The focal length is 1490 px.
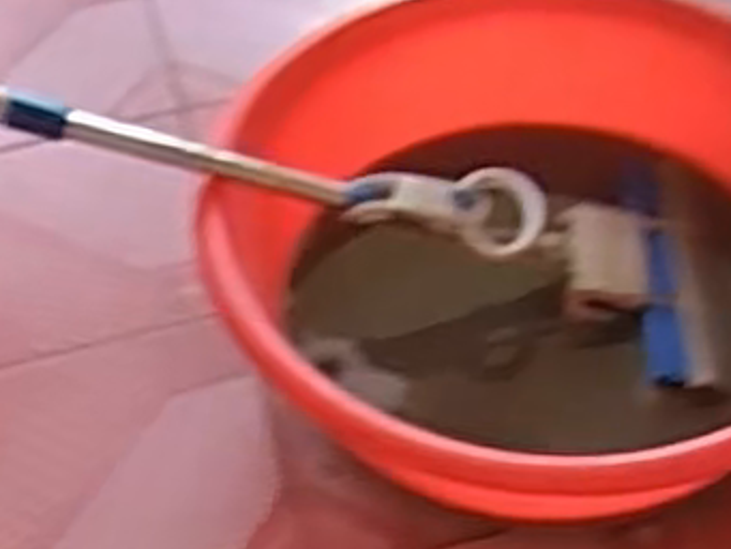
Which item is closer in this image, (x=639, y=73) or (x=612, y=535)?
(x=612, y=535)

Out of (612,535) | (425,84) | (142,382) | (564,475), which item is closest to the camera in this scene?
(564,475)

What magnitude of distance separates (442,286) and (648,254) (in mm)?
203

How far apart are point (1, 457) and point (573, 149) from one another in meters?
0.64

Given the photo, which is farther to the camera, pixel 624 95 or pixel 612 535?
pixel 624 95

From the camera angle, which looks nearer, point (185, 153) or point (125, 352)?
point (185, 153)

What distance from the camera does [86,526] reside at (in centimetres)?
128.0

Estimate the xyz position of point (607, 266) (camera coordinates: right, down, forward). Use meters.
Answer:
(0.229, -0.007, 1.408)

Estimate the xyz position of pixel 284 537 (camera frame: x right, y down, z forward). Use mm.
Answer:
(-69, 223, 1268)

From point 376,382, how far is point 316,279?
199 millimetres

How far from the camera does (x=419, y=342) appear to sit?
4.837 ft

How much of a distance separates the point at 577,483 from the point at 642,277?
1.196ft

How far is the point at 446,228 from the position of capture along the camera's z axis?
130.9 centimetres

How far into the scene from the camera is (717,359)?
135.5cm

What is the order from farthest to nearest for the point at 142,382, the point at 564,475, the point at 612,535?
the point at 142,382 > the point at 612,535 > the point at 564,475

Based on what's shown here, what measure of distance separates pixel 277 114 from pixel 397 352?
11.22 inches

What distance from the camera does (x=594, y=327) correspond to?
1.38 m

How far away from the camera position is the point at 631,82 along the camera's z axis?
4.834 ft

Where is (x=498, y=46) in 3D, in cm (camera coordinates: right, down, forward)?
(13.3, -22.9, 149.3)

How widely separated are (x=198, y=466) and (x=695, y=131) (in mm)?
588

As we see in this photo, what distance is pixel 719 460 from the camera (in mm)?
1082

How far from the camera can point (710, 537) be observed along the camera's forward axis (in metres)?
1.24

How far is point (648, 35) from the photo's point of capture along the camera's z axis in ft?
4.76
